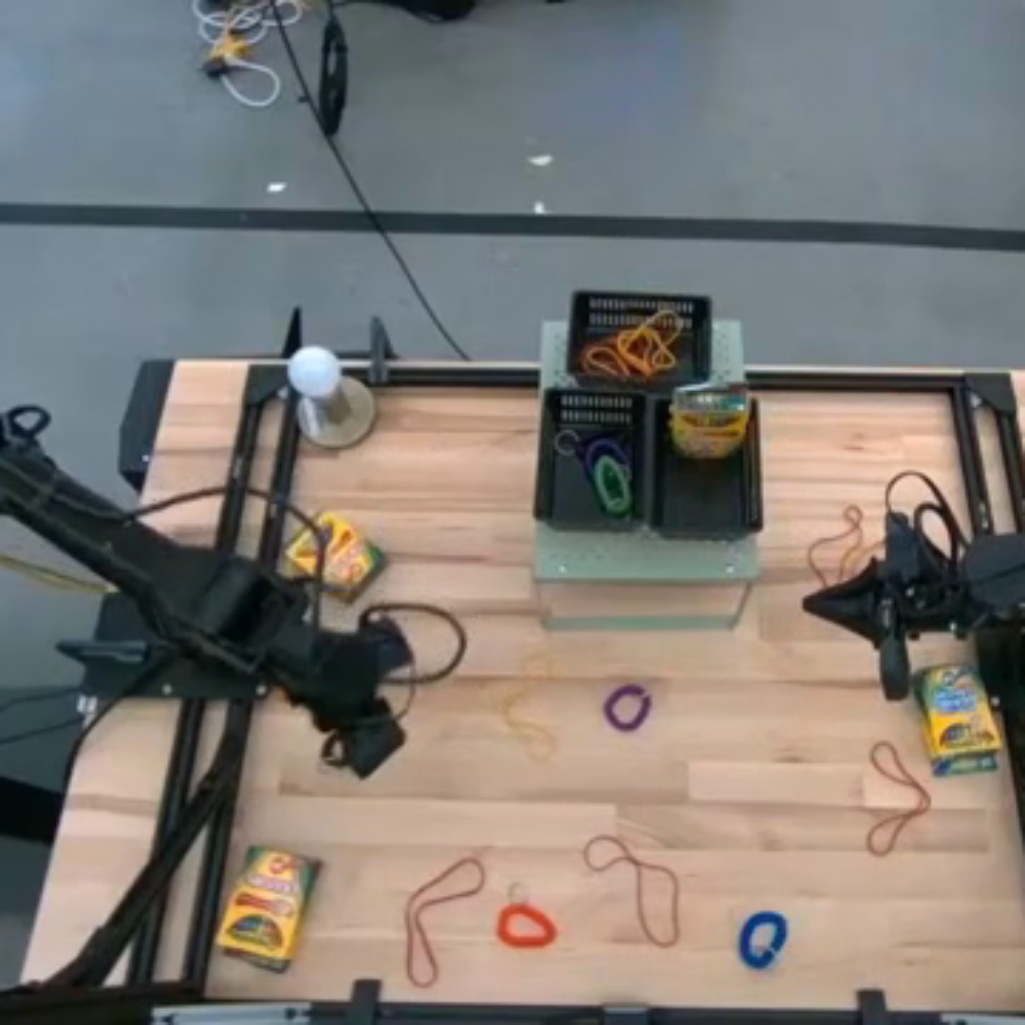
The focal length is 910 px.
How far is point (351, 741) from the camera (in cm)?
80.0
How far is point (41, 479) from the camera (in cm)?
70.8
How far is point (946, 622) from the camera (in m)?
0.81
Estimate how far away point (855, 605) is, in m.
0.84
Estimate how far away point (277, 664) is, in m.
0.74
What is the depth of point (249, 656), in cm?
73.7
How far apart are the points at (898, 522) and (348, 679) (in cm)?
51.7
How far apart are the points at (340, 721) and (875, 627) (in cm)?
49.6
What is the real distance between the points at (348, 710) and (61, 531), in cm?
28.1
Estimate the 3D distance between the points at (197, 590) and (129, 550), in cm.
6.1
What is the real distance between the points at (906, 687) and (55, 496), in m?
0.71
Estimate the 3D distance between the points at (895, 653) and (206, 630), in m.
0.57
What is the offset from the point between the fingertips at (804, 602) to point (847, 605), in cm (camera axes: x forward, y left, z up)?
-3.3, -3.3, 0.1
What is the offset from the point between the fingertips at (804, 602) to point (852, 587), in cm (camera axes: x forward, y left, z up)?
-2.2, -4.1, 1.6
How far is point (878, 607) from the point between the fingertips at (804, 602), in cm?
7.5
